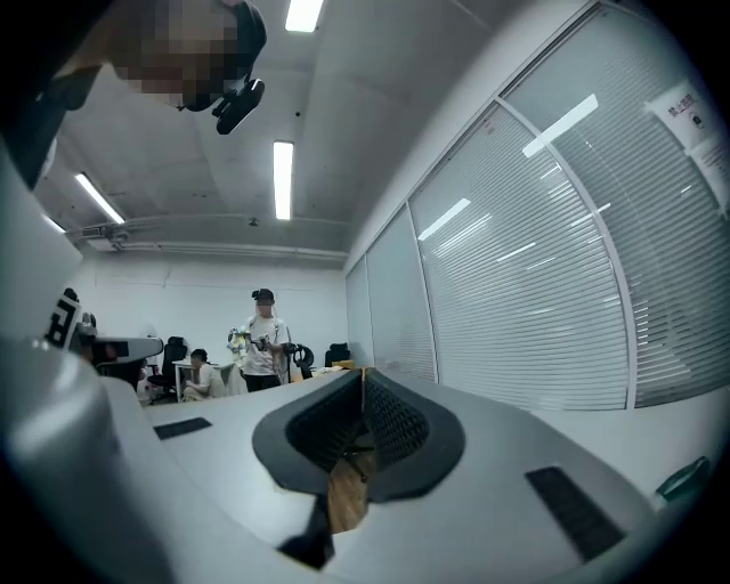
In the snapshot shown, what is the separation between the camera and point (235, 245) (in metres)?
2.507

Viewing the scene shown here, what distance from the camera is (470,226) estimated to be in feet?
2.987

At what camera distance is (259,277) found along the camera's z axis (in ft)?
9.884

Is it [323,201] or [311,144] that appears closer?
[311,144]

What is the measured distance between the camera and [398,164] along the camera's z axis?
5.333 feet

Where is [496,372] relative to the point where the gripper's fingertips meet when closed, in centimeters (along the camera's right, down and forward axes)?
(69.2, 39.0, 60.8)

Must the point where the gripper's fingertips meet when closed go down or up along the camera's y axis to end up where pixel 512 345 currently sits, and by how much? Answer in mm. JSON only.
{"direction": "down", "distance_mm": 225}

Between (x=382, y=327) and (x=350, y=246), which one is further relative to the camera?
(x=350, y=246)

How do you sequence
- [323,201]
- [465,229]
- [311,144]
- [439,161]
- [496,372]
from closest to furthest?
[496,372], [465,229], [439,161], [311,144], [323,201]

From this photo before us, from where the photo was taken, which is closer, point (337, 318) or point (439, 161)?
point (439, 161)

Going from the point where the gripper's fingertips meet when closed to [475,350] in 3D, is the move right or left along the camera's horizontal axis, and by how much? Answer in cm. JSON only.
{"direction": "right", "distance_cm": 63.9}

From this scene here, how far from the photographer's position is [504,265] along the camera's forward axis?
723mm

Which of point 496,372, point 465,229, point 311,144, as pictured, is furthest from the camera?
point 311,144

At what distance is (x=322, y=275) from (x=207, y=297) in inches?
90.15

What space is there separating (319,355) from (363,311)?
4.308 feet

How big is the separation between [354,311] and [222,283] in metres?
2.545

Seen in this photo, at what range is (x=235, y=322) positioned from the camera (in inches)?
104.26

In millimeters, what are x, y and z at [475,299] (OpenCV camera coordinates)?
(630, 70, 888)

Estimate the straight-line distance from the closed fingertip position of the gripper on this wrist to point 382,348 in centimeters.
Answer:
192.2

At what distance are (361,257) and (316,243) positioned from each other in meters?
1.413

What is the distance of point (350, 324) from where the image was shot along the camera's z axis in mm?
3077

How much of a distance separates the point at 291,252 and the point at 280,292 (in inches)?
31.46

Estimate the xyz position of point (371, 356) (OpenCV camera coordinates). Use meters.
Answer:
(0.085, 0.916, 2.190)

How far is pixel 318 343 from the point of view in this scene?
3069mm

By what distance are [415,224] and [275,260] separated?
9.420ft

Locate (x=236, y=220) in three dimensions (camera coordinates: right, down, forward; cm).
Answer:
(-268.7, -139.8, 300.6)

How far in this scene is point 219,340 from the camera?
245.6 centimetres
